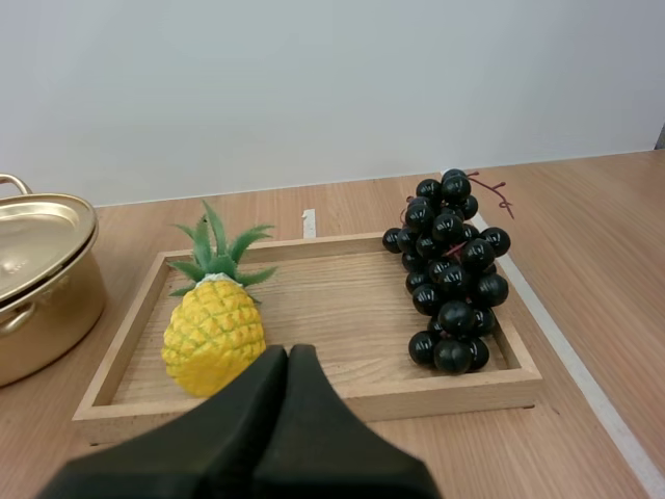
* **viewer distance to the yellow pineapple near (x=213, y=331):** 21.5 cm.
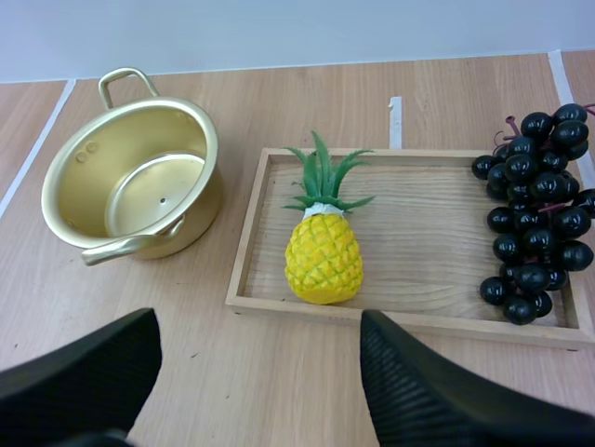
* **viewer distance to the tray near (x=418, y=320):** 26.2 cm.
